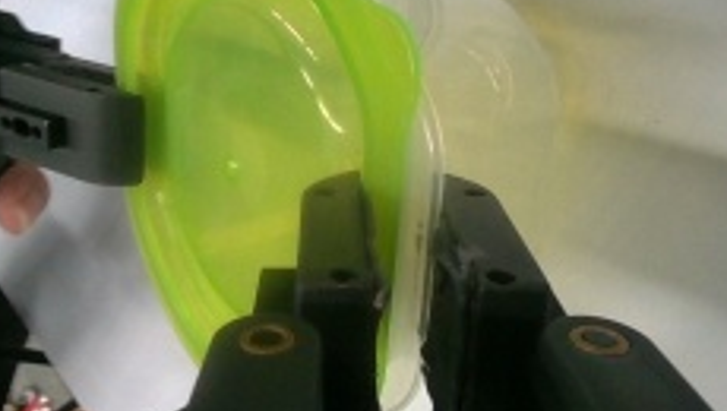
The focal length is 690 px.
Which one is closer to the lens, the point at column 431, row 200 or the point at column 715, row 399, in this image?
The point at column 431, row 200

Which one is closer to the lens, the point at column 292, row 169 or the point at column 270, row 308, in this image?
The point at column 270, row 308

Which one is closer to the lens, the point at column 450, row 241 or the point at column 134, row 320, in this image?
The point at column 450, row 241

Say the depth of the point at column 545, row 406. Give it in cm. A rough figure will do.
7 centimeters

